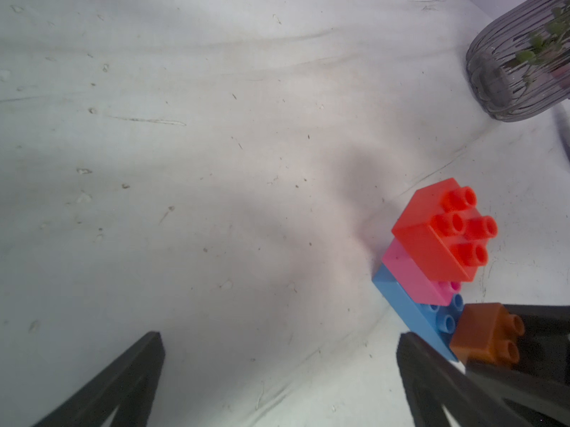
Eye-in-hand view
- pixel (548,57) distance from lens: 23.6 cm
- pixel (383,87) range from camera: 19.5 cm
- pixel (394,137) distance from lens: 18.9 cm
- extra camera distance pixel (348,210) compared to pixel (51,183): 6.0 cm
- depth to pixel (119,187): 10.3 cm
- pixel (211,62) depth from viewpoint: 13.3 cm
